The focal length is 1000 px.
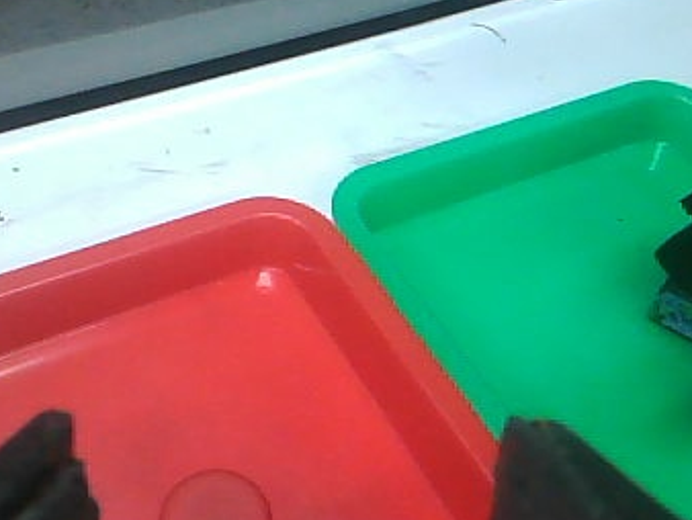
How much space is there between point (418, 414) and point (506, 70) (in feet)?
0.966

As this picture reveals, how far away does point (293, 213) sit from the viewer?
502 mm

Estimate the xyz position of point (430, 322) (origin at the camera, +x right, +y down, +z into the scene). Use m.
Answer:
(0.040, 0.029, 0.472)

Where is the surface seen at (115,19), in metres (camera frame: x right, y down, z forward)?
(-0.124, -0.129, 0.536)

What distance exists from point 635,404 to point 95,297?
261mm

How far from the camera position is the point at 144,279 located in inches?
18.87

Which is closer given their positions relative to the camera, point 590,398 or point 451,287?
point 590,398

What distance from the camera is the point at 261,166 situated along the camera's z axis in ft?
1.859

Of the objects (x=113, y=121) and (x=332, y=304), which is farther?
(x=113, y=121)

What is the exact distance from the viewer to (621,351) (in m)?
0.507

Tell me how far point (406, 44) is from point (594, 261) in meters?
0.207

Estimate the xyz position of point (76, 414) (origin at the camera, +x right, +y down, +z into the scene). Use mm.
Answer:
(-119, 69, 442)

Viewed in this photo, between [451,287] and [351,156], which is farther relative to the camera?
[351,156]

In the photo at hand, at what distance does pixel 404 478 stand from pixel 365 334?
0.223ft

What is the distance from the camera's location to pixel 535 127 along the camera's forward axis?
22.49 inches

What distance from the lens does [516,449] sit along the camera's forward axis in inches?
4.41

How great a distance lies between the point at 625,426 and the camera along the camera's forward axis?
1.560 ft

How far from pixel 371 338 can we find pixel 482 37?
0.962 ft

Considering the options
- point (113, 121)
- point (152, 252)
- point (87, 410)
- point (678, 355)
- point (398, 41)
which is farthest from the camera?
point (398, 41)

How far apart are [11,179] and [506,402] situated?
0.933 ft

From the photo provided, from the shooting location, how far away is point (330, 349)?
483 mm

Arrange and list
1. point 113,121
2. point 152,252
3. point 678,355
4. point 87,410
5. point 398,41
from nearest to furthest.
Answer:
point 87,410, point 152,252, point 678,355, point 113,121, point 398,41

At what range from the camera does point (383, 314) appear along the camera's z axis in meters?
0.466
